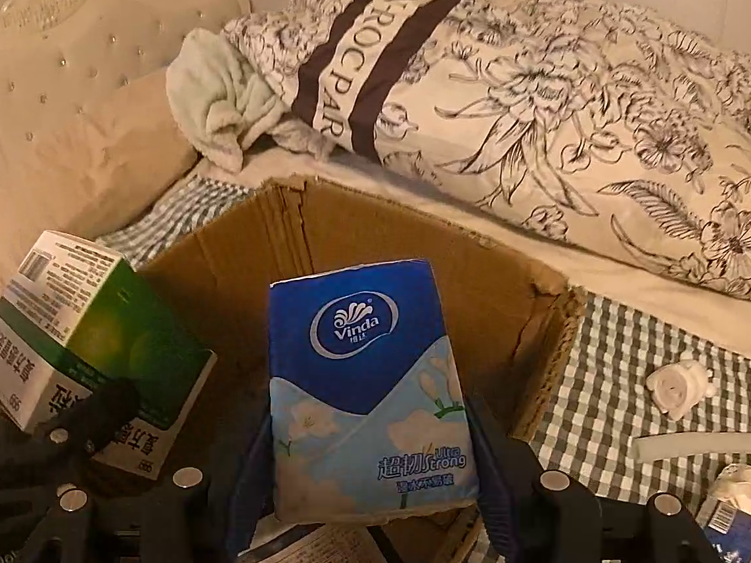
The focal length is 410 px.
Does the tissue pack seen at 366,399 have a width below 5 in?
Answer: yes
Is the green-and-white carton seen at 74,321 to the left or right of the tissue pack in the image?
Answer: left
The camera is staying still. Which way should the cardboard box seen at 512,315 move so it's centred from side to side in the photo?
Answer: left
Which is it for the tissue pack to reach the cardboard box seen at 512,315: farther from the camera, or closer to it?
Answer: farther
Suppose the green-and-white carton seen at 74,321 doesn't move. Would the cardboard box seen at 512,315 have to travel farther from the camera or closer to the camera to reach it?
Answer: closer
